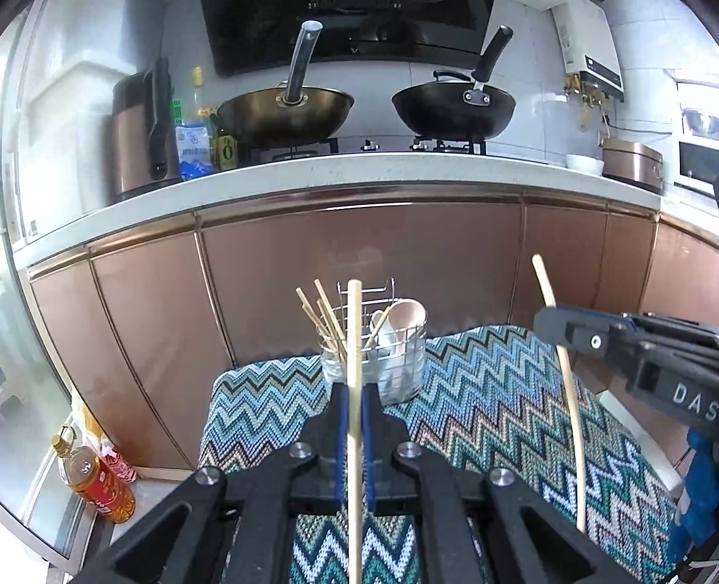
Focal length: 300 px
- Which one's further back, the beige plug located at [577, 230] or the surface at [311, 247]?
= No beige plug in this image
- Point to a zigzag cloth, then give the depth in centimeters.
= [506, 399], 39 cm
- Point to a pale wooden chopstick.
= [355, 335]
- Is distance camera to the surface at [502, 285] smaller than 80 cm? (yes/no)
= Yes
